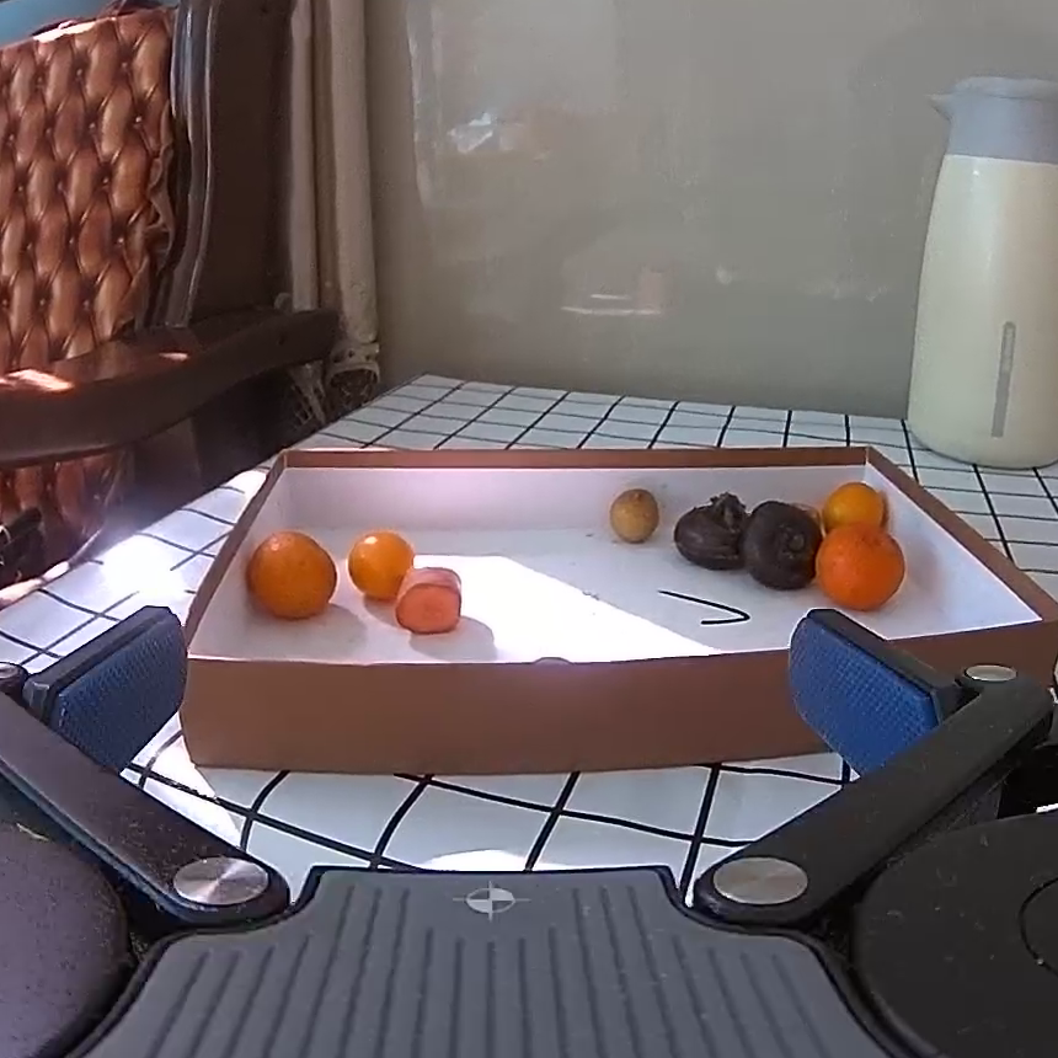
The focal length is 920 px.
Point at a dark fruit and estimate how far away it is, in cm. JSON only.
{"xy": [783, 535], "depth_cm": 42.5}
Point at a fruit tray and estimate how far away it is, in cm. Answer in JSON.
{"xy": [604, 635], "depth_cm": 39.5}
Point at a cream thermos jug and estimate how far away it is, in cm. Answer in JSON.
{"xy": [1000, 303], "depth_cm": 56.1}
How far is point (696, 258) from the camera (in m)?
0.774
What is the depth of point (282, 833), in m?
0.274
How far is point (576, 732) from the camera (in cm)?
29.8
